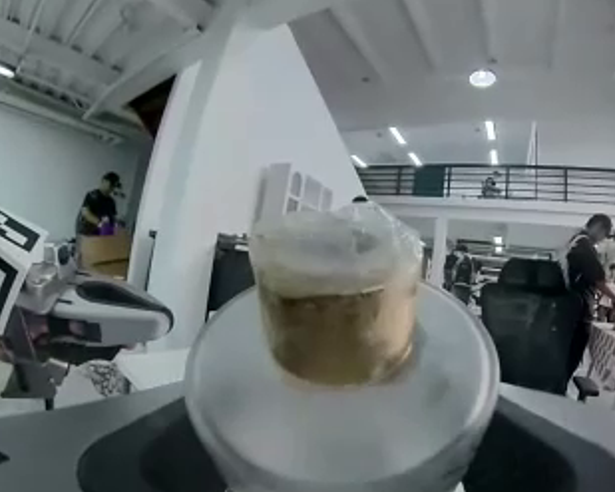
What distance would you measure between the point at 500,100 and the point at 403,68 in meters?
2.540

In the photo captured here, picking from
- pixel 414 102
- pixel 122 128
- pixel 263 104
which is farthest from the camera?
pixel 414 102

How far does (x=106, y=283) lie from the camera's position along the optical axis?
278mm

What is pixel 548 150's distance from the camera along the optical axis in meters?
5.267

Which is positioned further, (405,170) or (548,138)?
(405,170)

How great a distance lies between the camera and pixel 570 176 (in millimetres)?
4905

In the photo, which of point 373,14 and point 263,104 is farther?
point 373,14

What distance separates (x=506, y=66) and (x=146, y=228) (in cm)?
775.2

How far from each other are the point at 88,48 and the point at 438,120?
692.2 cm

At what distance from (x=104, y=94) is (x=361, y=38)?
5365 millimetres

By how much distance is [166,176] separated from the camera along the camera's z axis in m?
2.327

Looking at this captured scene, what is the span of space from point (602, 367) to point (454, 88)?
22.966ft

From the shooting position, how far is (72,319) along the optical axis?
8.58 inches

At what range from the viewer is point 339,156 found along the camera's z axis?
435.2cm

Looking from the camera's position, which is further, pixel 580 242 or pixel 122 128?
pixel 122 128

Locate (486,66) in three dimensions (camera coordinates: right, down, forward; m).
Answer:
(4.109, -4.220, 5.590)

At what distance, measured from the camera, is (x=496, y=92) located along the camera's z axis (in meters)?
5.793

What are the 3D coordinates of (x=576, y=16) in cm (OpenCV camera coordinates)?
(466.2, -410.0, 321.8)

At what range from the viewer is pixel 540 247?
5856mm

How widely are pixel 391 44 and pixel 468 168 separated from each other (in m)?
3.504

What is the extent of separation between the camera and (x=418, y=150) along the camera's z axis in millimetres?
7782

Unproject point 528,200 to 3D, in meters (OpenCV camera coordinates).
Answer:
(4.741, -0.966, 5.402)

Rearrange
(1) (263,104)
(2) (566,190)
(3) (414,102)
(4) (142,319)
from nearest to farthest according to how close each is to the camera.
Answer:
1. (4) (142,319)
2. (1) (263,104)
3. (2) (566,190)
4. (3) (414,102)
